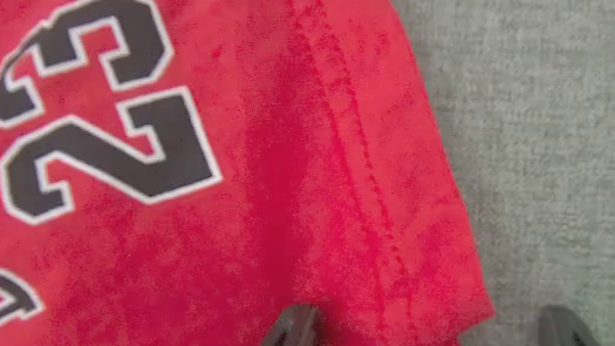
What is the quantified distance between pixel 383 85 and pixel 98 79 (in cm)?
4.9

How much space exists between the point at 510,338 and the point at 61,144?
8.3 centimetres

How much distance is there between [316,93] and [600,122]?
0.06 meters

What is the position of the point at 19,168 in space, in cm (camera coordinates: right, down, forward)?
(-4.7, 0.0, 10.6)

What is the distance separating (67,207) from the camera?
10.4cm

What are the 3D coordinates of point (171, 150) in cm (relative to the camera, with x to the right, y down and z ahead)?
(-2.2, -0.3, 10.5)

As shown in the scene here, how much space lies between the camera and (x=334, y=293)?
100mm

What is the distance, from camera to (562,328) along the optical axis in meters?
0.09

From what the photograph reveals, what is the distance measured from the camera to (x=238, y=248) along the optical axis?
0.10 meters

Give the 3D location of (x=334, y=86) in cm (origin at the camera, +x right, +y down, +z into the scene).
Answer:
(0.5, -1.6, 11.0)

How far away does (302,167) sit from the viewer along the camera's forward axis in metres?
0.11

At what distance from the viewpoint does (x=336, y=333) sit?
0.320ft

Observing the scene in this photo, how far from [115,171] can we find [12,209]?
1.7 centimetres

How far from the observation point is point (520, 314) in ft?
0.32

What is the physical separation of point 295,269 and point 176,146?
1.14 inches

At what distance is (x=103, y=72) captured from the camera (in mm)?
110

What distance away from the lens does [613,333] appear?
0.09 m
